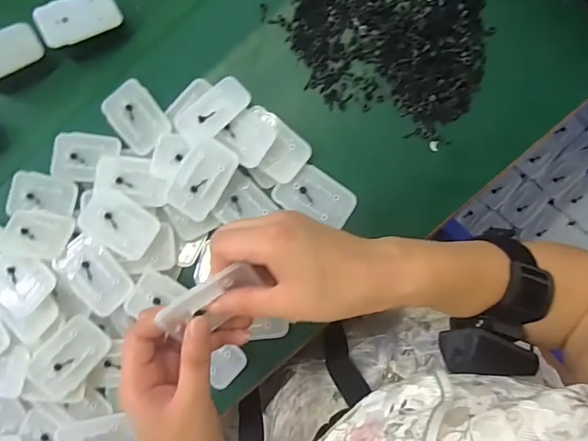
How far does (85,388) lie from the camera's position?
38.2 centimetres

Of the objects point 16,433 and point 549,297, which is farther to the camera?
point 16,433

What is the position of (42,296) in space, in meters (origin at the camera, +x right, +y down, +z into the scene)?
(-0.218, 0.065, 0.375)

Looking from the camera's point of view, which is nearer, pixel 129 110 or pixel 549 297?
pixel 549 297

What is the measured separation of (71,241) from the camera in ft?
1.252

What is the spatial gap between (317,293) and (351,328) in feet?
0.655

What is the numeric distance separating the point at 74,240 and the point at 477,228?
1.794ft

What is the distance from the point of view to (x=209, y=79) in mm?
397

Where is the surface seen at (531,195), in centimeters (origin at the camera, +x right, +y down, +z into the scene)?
(36.1, -3.9, 65.6)

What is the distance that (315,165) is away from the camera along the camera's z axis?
38.9cm

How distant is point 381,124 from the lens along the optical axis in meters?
0.391

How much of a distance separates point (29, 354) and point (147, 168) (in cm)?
19.0

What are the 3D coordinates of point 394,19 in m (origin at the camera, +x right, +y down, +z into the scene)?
(0.089, -0.178, 0.381)

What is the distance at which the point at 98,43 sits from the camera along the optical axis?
1.326 ft

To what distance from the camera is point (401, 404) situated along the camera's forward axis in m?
0.249

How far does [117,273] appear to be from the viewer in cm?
37.8

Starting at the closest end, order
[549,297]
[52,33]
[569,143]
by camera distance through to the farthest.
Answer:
1. [549,297]
2. [52,33]
3. [569,143]

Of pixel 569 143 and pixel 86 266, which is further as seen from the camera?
pixel 569 143

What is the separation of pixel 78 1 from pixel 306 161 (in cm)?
24.7

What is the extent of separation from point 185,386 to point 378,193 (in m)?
0.225

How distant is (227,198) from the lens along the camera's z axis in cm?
38.7

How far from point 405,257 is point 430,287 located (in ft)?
0.077

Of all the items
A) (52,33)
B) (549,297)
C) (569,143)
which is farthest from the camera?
(569,143)
